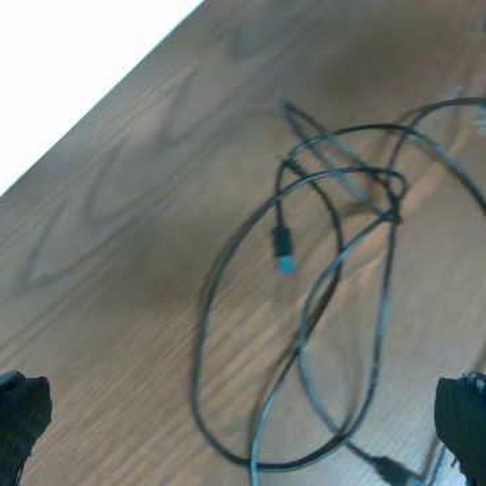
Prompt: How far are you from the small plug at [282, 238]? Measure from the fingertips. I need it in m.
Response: 0.306 m

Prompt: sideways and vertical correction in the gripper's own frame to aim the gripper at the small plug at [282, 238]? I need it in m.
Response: right 0.034 m; down 0.098 m

